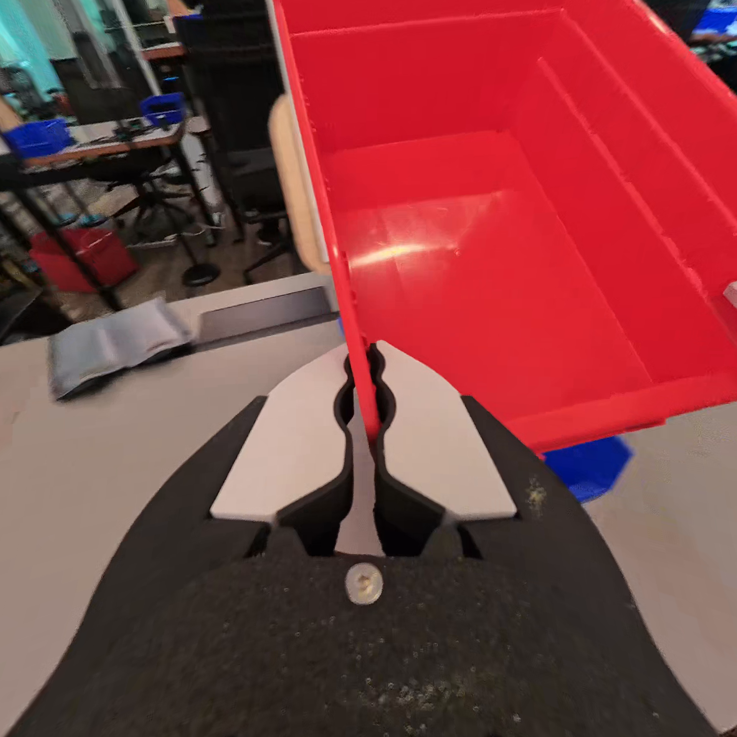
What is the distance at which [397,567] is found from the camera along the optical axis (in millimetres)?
51

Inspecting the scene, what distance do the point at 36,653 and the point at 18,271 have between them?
1147 mm

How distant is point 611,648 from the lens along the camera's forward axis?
45 millimetres

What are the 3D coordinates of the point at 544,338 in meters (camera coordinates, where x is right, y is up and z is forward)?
(0.125, 0.021, 0.220)

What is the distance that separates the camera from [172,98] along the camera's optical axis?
198.7cm

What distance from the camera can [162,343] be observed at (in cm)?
54.7

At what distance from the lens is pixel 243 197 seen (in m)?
1.44

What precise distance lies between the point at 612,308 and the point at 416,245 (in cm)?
15.1

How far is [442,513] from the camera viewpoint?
6.4 cm

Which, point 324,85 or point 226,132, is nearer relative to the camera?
point 324,85

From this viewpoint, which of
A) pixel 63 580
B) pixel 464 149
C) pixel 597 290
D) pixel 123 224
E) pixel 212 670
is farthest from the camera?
pixel 123 224

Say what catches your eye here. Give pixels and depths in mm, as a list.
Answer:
- grey table (99, 458): 425 mm
- grey folded pouch (115, 347): 553 mm
- blue bin (586, 466): 320 mm
- empty red bin (498, 259): 244 mm

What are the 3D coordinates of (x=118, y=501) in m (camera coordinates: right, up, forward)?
(-0.311, -0.165, 0.385)

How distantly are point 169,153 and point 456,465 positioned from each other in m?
2.71

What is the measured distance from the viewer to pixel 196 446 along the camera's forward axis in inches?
16.79

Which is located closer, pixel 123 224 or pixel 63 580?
pixel 63 580

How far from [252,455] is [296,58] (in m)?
0.28

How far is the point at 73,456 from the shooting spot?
1.409ft
